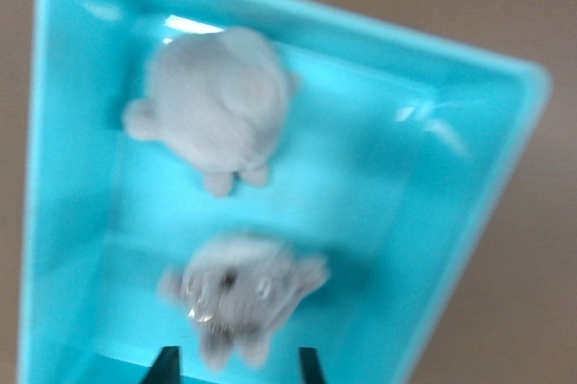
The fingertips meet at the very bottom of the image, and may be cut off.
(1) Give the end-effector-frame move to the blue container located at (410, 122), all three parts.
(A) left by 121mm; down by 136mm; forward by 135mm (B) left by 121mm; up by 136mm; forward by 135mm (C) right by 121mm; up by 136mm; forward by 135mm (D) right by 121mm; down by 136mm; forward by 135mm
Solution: (C)
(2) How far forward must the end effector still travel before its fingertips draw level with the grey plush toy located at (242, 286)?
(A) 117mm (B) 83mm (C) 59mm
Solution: (A)
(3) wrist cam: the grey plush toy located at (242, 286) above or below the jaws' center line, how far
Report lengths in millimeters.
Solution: Up by 16mm
